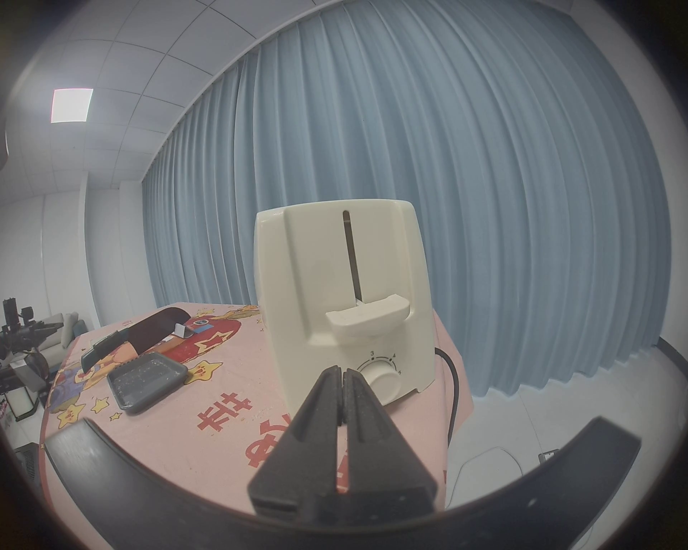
Prompt: Length of the straight line joining the spot at pixel (291, 242) and the round dial @ (380, 372)?
Response: 9.7 centimetres.

Prompt: How far is the spot at pixel (291, 242) from me, looking through this camera?
Response: 10.4 centimetres.

Prompt: which one closer to camera, the spot at pixel (206, 262) or the round dial @ (380, 372)?
Response: The round dial @ (380, 372).

Prompt: need distance the spot at pixel (247, 356) to the spot at pixel (418, 275)
Response: 26.1 centimetres.

Prompt: Where along the depth axis is the spot at pixel (418, 275), counting from the camera?
Response: 13.0 centimetres.

Prompt: Compute the depth of the spot at pixel (333, 241) in camera coordinates.
Response: 11.4 centimetres.

Prompt: Say the depth of the spot at pixel (271, 303).
Response: 10.4 centimetres.

